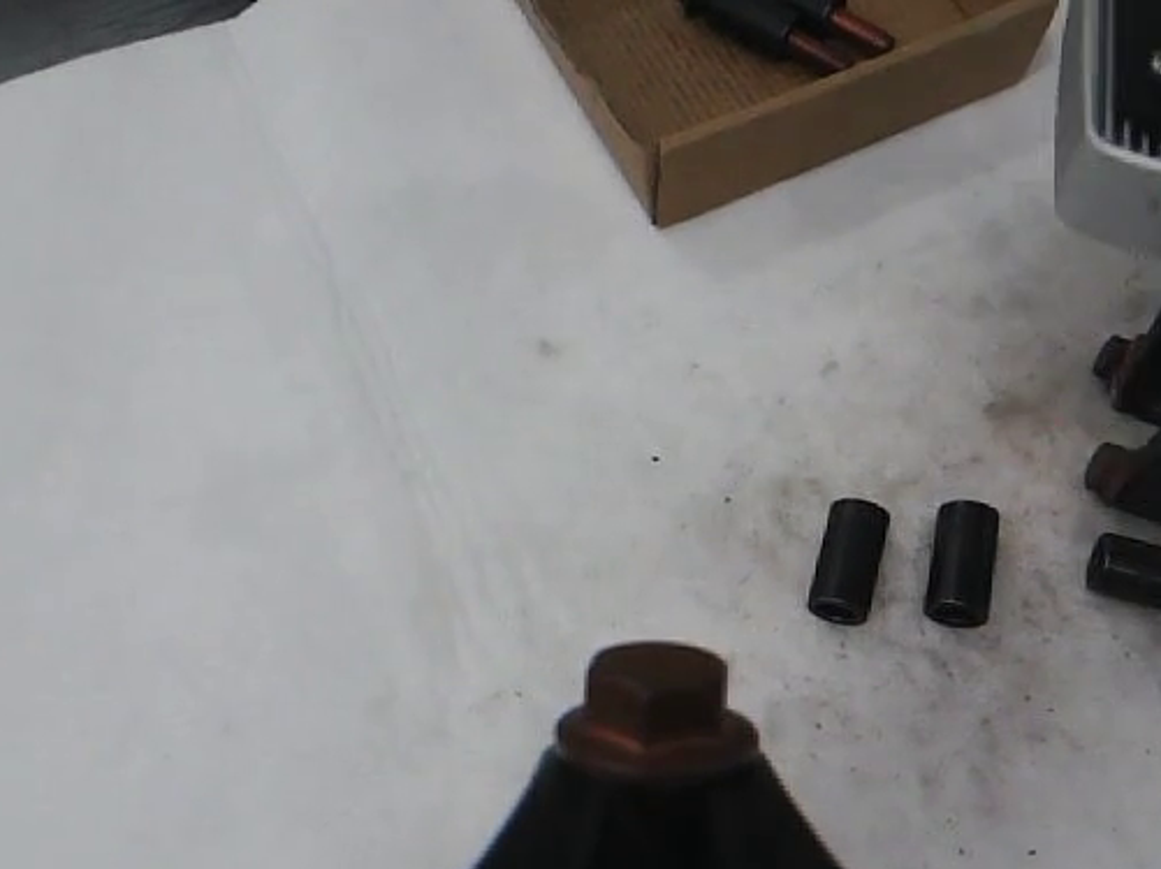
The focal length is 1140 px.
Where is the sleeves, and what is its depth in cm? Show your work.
Pixel: (851, 561)
Edge pixels: (835, 621), (862, 501)
Span in the image = sqrt((862 - 835)^2 + (621 - 501)^2) = 123 px
True span ≈ 3.6 cm
Depth = focal length * true span / span in the image = 1140 * 3.6 / 123 = 33.4 cm
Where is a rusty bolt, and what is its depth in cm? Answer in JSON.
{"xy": [656, 696], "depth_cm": 10.5}
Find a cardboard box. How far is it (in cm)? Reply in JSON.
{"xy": [812, 105], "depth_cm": 37.8}
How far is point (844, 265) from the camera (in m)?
0.392
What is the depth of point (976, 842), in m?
0.309
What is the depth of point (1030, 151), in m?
0.412
